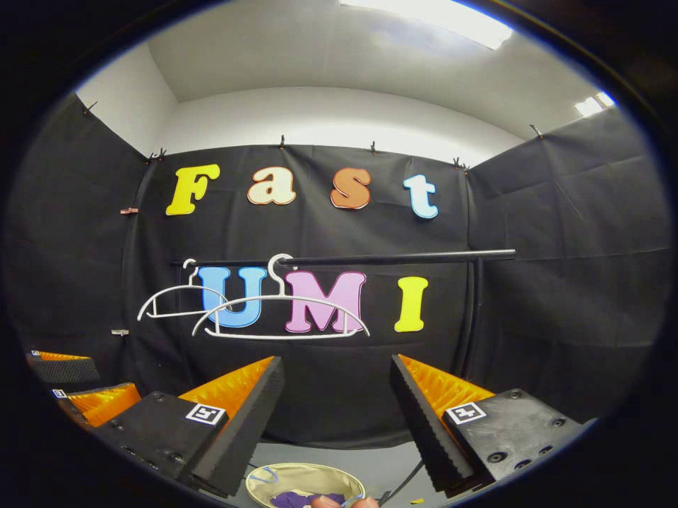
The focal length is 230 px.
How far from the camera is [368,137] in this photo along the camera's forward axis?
4.185ft

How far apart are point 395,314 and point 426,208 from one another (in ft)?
2.094

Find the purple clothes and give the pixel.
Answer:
[289,499]

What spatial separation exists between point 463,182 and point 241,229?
4.346ft

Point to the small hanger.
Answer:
(179, 300)

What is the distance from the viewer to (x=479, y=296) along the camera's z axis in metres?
0.275

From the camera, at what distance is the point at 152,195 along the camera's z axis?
0.841 metres

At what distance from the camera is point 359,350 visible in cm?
96.6

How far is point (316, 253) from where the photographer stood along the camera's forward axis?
991 millimetres

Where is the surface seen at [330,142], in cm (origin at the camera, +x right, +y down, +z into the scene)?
(-5.0, -75.3, 118.6)

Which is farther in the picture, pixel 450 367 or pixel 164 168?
pixel 450 367

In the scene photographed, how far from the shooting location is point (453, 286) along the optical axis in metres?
1.083

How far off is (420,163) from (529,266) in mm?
883

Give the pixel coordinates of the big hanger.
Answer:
(280,310)

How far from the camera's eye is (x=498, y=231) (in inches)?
37.91

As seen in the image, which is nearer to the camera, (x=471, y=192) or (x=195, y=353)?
(x=195, y=353)

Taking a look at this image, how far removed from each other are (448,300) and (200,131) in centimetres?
191.3

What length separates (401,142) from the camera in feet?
4.211

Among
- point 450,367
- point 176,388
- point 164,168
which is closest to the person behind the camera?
point 176,388

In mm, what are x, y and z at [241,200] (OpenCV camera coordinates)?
(-463, -294, 973)

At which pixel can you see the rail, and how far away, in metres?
[398, 258], 0.352 metres
